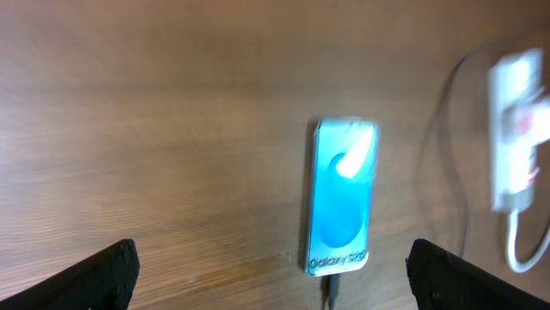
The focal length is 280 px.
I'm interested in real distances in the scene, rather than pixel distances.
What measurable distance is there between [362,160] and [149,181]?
19.1cm

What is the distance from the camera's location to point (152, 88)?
0.198 m

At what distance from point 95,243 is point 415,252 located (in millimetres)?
200

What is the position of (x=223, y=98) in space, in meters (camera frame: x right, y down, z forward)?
(-0.042, -0.045, 0.220)

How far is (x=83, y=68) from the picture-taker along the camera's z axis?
0.592 ft

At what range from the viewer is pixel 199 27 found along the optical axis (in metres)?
0.208

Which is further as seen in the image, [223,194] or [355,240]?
[355,240]

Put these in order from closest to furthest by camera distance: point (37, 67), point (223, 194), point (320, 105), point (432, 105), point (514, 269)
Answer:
point (37, 67) < point (223, 194) < point (320, 105) < point (432, 105) < point (514, 269)

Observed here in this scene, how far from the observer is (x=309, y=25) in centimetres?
24.7

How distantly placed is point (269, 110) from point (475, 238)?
35.3 cm

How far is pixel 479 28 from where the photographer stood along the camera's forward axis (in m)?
0.348

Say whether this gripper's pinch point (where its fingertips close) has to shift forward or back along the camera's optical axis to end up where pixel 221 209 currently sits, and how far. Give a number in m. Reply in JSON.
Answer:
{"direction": "forward", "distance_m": 0.132}

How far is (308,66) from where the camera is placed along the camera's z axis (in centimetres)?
25.0

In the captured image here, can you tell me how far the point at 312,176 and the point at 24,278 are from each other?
8.63 inches

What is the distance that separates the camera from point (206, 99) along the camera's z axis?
21.5 cm

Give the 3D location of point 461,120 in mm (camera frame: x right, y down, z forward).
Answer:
(235, -45, 348)

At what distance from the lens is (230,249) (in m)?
0.233

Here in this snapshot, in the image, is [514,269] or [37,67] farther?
[514,269]

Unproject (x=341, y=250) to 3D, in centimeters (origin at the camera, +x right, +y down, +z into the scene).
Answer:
(6.5, 9.2, 27.2)

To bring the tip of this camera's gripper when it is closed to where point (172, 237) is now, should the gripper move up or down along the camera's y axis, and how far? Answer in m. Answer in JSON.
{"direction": "down", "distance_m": 0.028}

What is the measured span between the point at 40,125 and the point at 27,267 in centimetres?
9.1

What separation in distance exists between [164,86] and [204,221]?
0.107 metres

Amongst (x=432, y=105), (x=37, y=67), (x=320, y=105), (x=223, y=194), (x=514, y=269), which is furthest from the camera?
(x=514, y=269)

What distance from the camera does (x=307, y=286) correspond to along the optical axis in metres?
0.269

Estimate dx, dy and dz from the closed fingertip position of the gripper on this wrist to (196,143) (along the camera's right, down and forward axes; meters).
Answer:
(-0.060, -0.043, 0.119)

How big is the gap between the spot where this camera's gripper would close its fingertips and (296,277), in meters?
0.188
